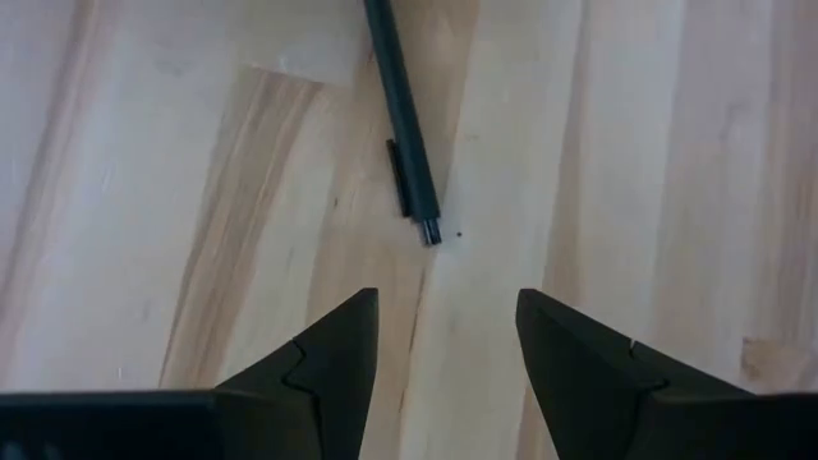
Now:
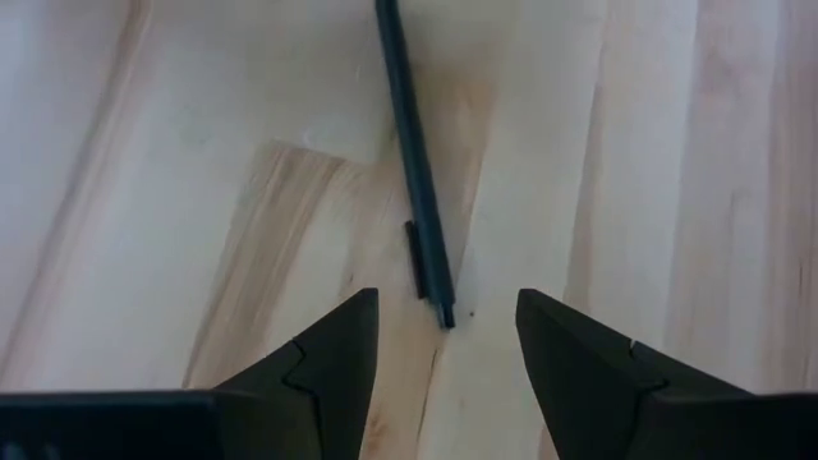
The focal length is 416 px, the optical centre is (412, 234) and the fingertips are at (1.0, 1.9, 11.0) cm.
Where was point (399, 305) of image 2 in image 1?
[384, 224]
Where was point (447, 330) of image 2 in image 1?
[434, 246]
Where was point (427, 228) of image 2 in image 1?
[410, 147]
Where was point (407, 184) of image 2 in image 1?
[387, 106]
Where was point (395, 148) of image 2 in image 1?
[374, 71]
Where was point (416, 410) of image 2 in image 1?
[406, 329]
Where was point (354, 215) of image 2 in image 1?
[336, 138]
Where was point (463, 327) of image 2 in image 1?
[450, 245]
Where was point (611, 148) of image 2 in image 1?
[599, 64]
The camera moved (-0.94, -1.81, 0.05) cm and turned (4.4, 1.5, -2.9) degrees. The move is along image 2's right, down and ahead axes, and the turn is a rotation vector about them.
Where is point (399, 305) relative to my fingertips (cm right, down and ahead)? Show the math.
Match in image 1: (384, 224)
Lens distortion: small
Corrected for the turn = (384, 224) rotated by (-4.4, -1.5, 2.9) degrees = (373, 254)
Disparity in y = 254 - 305 = -51 px
Pixels from centre = 254 - 234 = 20 px
Depth = (focal length * move down - pixels from centre * move ahead) / disparity = (416 * (-1.81) - 20 * 0.05) / (-51) = (-752.96 - 1) / (-51) = -753.96 / (-51) = 14.8 cm
Right of the camera = (x - centre x) * depth / focal length = (399 - 412) * 14.8 / 416 = -0.5 cm
Down from the camera = (y - centre y) * depth / focal length = (305 - 234) * 14.8 / 416 = 2.5 cm
From the fingertips = (right, down, depth) - fingertips = (-0.5, 2.5, 14.8) - (1.0, 1.9, 11.0) = (-1.5, 0.6, 3.8) cm
Between the fingers? no
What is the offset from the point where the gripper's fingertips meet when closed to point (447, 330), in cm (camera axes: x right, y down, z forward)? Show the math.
Match in image 1: (434, 246)
Lens distortion: small
Corrected for the turn = (434, 246) rotated by (-4.4, -1.5, 2.9) degrees = (422, 279)
Disparity in y = 279 - 330 = -51 px
Pixels from centre = 279 - 234 = 45 px
Depth = (focal length * move down - pixels from centre * move ahead) / disparity = (416 * (-1.81) - 45 * 0.05) / (-51) = (-752.96 - 2.25) / (-51) = -755.21 / (-51) = 14.8 cm
Right of the camera = (x - centre x) * depth / focal length = (447 - 412) * 14.8 / 416 = 1.2 cm
Down from the camera = (y - centre y) * depth / focal length = (330 - 234) * 14.8 / 416 = 3.4 cm
From the fingertips = (right, down, depth) - fingertips = (1.2, 3.4, 14.8) - (1.0, 1.9, 11.0) = (0.2, 1.5, 3.8) cm
Between the fingers? no
